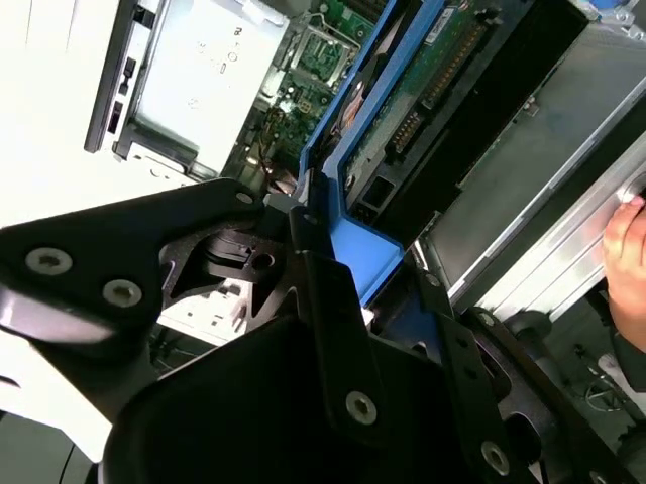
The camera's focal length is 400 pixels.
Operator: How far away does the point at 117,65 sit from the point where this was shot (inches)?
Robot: About 10.8 inches
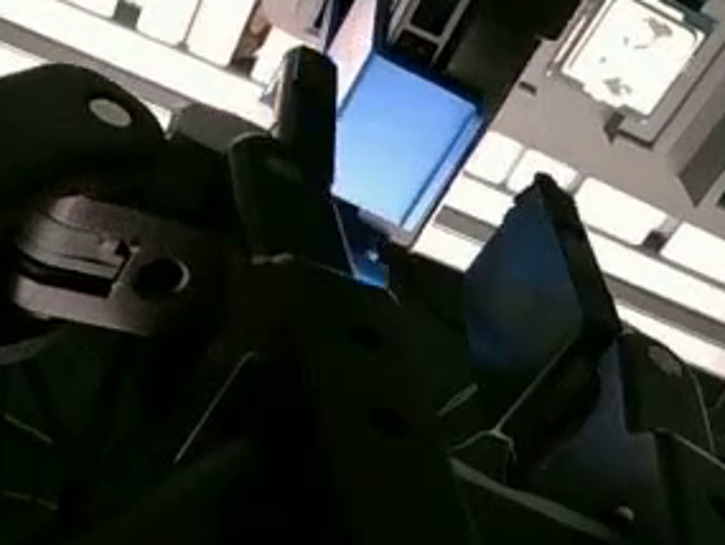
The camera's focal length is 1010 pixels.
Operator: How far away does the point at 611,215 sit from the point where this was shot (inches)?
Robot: About 14.1 inches
